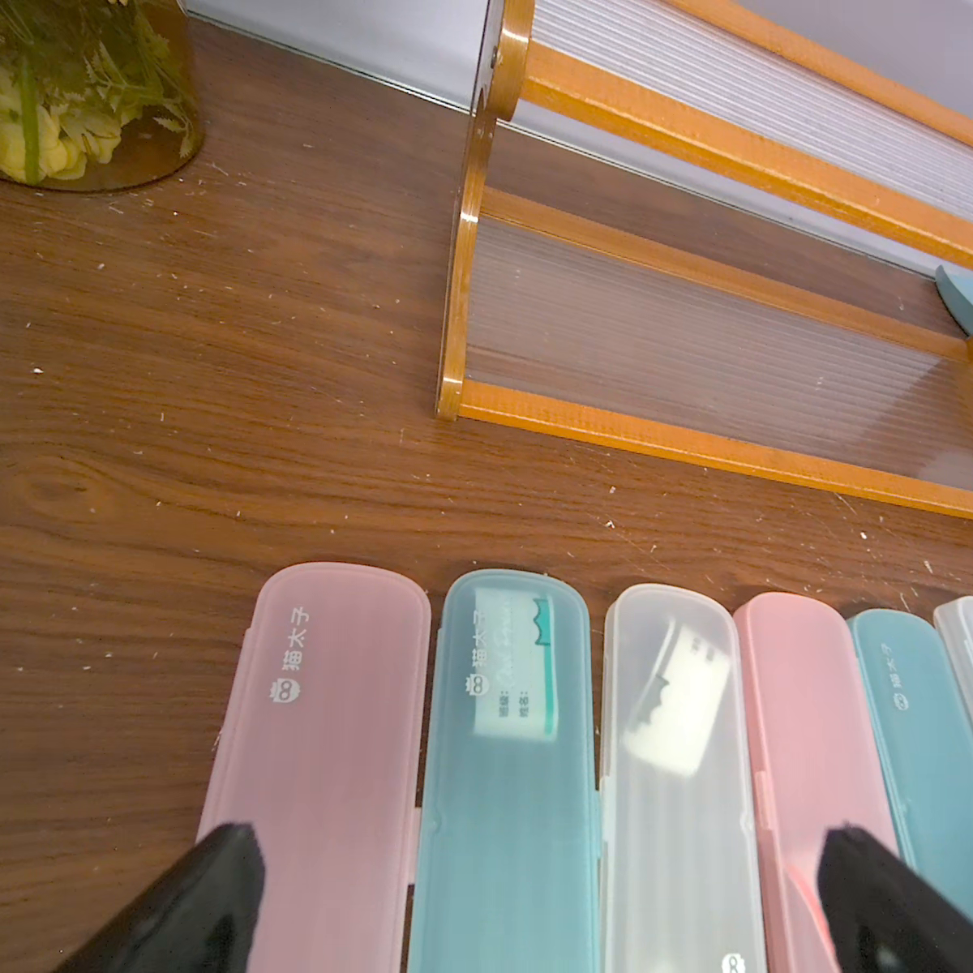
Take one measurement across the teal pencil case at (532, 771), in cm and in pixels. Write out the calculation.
Physical span ≈ 7.4 cm
Opposite edges: (426, 771), (593, 771)
Span in the image = 593 - 426 = 167 px
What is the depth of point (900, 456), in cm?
43.5
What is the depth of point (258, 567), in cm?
25.8
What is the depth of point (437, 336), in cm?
35.1
